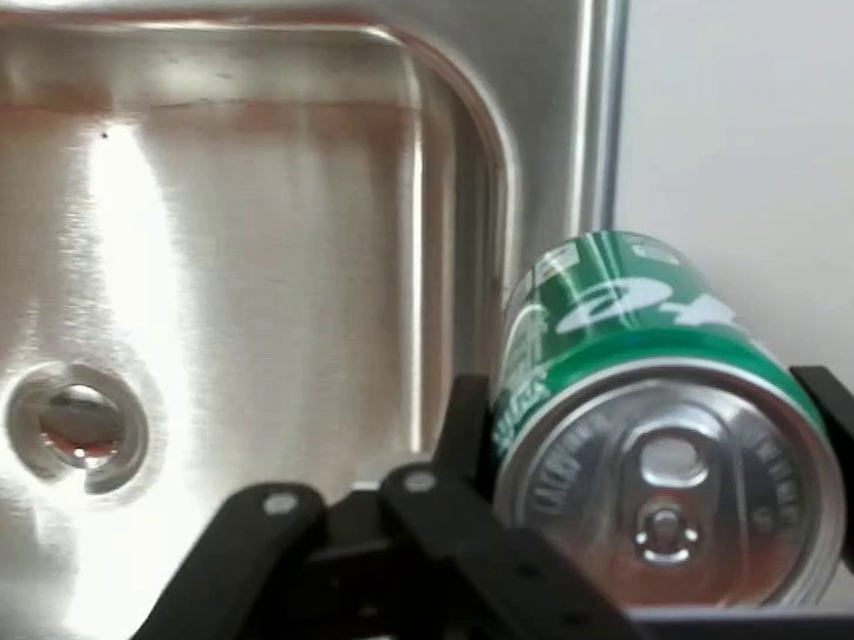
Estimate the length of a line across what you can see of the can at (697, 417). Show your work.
Physical size: about 5.2 cm
Endpoints: (494, 420), (819, 416)
Size in the image = sqrt((819 - 494)^2 + (420 - 416)^2) = 325 px
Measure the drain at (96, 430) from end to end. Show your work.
Physical size: about 6.4 cm
Endpoints: (9, 407), (144, 444)
Size in the image = sqrt((144 - 9)^2 + (444 - 407)^2) = 140 px
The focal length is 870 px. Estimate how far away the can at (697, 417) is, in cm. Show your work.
Distance = focal length * physical size / size in the image = 870 * 5.2 / 325 = 13.9 cm
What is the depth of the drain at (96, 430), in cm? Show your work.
Distance = focal length * physical size / size in the image = 870 * 6.4 / 140 = 39.8 cm
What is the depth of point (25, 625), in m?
0.423
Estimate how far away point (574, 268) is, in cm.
18.5
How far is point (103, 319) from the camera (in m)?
0.384
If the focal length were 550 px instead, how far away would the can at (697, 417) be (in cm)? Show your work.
Distance = focal length * physical size / size in the image = 550 * 5.2 / 325 = 8.8 cm
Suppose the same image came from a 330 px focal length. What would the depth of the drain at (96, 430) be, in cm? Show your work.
Distance = focal length * physical size / size in the image = 330 * 6.4 / 140 = 15.1 cm
